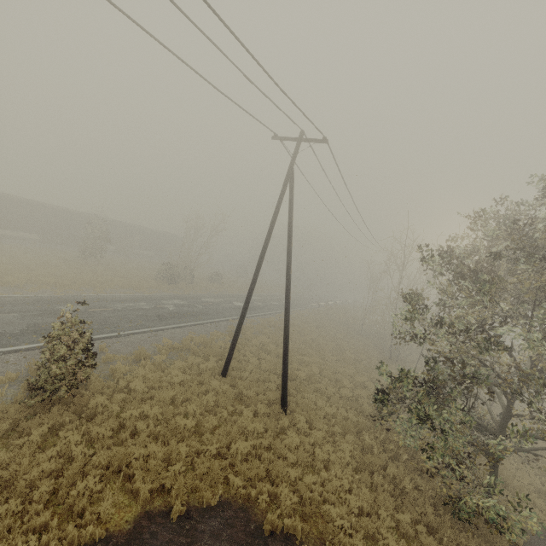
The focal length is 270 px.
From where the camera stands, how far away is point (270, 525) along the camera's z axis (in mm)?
6980

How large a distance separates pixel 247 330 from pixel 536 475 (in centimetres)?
1711

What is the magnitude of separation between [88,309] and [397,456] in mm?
18461

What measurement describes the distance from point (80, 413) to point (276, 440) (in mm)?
6601

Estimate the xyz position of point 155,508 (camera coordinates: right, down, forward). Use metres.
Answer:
(-2.90, 5.83, 6.74)

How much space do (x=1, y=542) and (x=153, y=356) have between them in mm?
8773

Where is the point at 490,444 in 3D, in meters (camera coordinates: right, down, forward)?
(5.47, 4.32, 6.86)

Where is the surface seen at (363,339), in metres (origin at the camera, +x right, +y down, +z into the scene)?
(9.33, 6.95, 28.31)

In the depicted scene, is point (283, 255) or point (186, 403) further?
point (283, 255)

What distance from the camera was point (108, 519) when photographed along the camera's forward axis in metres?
6.15

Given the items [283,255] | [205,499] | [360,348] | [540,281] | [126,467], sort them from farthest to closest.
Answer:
1. [283,255]
2. [360,348]
3. [126,467]
4. [205,499]
5. [540,281]

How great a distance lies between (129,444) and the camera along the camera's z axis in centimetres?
825

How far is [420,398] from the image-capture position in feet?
26.2

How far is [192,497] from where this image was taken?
7.27m

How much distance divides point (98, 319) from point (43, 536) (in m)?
12.5

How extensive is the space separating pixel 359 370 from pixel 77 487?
1741cm

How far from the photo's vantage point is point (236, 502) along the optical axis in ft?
24.5

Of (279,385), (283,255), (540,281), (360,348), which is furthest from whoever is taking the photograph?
(283,255)

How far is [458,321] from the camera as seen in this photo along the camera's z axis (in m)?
8.76

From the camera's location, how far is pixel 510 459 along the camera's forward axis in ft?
41.4

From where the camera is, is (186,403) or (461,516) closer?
(461,516)

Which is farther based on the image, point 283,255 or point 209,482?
point 283,255
